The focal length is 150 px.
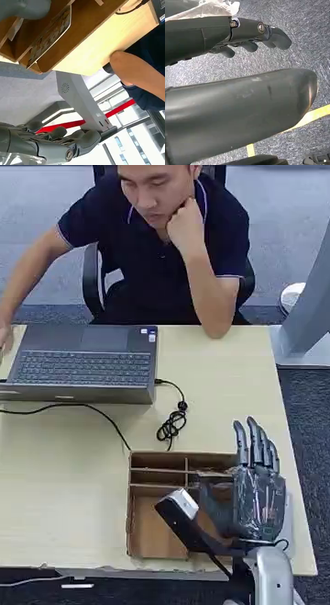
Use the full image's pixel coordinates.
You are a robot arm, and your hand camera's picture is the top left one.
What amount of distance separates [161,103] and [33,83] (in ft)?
5.668

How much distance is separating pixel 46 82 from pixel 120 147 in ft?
8.379

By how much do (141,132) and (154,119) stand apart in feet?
2.078

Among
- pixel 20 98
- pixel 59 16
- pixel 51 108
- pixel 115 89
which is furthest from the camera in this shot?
pixel 115 89

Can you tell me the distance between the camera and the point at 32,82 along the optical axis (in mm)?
1988

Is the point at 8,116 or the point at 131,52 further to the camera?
the point at 8,116

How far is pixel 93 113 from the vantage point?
1194 mm

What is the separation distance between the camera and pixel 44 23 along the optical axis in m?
0.136

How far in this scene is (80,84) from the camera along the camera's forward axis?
1.329 m

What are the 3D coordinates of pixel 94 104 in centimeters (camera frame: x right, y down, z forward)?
(9.2, 18.4, 130.2)

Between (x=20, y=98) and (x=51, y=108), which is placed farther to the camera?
(x=51, y=108)

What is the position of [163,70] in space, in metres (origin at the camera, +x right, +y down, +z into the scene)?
(0.303, -0.045, 0.619)

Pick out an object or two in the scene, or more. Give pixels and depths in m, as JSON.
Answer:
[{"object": "card", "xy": [51, 34], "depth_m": 0.121}]

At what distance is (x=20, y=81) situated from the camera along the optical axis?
181.3cm

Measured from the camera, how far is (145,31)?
1.746ft

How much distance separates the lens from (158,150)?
11.055 feet

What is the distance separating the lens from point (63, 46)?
15.8cm
